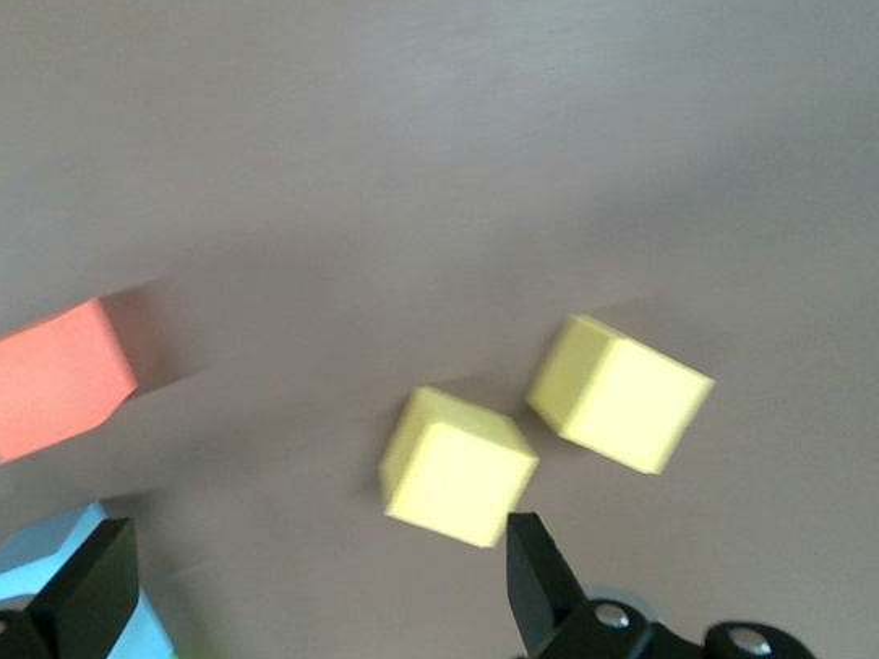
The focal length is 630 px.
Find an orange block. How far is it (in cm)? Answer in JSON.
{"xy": [41, 385], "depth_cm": 33.1}
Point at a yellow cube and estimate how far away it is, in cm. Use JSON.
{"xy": [459, 465], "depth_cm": 34.8}
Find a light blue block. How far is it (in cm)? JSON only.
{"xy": [33, 554], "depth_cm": 36.4}
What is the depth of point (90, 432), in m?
0.399
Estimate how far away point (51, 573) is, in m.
0.354
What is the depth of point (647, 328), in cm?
40.1
